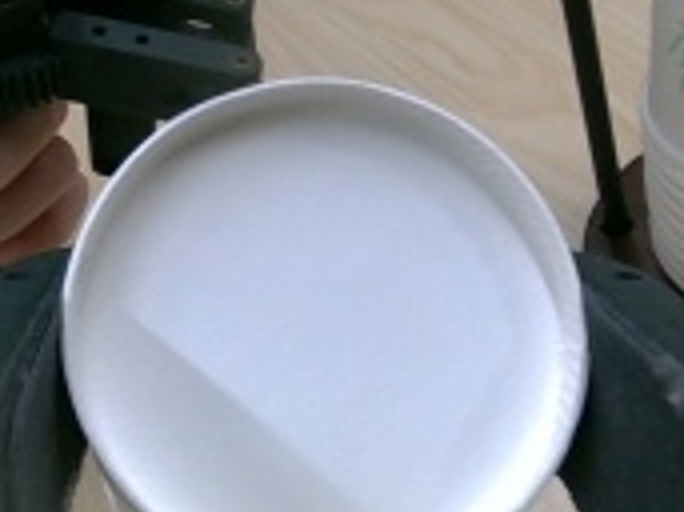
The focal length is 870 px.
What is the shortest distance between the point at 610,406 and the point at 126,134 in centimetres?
15.4

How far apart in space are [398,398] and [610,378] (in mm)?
21

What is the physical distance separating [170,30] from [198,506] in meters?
0.150

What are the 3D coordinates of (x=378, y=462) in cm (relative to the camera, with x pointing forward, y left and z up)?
(8.2, -0.3, -1.9)

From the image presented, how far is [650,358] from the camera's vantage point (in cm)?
8.2

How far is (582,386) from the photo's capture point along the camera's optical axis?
0.286 ft

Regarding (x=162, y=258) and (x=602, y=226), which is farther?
(x=602, y=226)

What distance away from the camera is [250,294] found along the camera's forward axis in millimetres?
85

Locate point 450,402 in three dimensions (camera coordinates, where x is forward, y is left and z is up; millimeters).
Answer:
(85, -10, -14)

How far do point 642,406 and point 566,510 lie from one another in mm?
143

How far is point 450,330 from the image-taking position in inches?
3.45

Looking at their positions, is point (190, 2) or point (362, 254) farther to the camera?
point (190, 2)

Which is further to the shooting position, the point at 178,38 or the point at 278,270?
the point at 178,38

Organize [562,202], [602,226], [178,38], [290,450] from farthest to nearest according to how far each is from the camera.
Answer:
[562,202] > [602,226] > [178,38] > [290,450]

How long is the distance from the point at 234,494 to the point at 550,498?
0.511 ft

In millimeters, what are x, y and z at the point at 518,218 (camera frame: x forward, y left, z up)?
(91, -17, 4)

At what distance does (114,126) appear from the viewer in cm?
21.0

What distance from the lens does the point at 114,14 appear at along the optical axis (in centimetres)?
20.4

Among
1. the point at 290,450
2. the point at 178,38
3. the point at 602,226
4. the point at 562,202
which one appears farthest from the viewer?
the point at 562,202

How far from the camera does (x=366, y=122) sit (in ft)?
0.301

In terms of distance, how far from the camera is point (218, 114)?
8.8 centimetres

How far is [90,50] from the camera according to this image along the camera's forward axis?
0.188 metres
